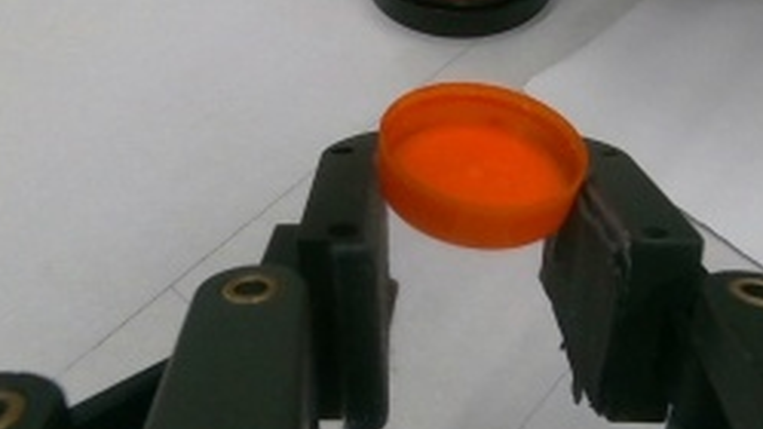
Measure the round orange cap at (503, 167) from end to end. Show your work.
Physical size ≈ 3.3 cm
Endpoints: (378, 167), (589, 167)
Apparent size = 589 − 378 = 211 px
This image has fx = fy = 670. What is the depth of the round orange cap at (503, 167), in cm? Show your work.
Distance = focal length × physical size ÷ apparent size = 670 × 3.3 ÷ 211 = 10.5 cm
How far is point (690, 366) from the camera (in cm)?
8.1
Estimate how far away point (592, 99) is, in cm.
21.0
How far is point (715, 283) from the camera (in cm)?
8.0
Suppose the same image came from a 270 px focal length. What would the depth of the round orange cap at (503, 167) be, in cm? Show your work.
Distance = focal length × physical size ÷ apparent size = 270 × 3.3 ÷ 211 = 4.2 cm
